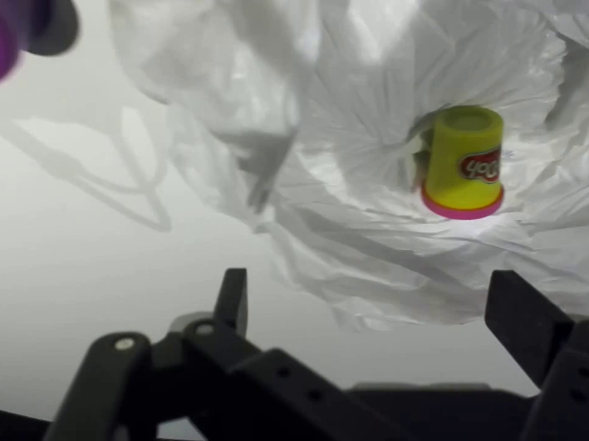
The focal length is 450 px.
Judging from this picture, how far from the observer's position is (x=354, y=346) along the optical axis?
50.3 cm

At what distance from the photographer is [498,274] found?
0.156 metres

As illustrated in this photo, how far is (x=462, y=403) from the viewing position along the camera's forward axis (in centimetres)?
9.2

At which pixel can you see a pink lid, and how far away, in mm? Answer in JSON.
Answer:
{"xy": [464, 213], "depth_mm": 296}

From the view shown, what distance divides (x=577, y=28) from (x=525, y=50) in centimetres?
2.7

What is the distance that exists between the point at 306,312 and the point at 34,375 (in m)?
0.341

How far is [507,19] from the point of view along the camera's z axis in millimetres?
234

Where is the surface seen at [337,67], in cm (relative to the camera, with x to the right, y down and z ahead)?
(2.5, -8.9, 26.1)

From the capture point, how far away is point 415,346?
19.92 inches

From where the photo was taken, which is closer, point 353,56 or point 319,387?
point 319,387

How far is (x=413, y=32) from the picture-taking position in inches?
9.64

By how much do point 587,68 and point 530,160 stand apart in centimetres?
7.4

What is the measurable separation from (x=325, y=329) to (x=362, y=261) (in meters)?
0.143

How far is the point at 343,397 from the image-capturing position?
0.085 m

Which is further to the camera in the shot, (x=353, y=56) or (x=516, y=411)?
(x=353, y=56)

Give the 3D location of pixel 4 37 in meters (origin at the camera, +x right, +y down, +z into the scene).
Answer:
(-0.121, -0.077, 0.186)

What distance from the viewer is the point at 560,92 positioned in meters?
0.273

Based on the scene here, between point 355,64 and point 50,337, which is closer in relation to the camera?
point 355,64
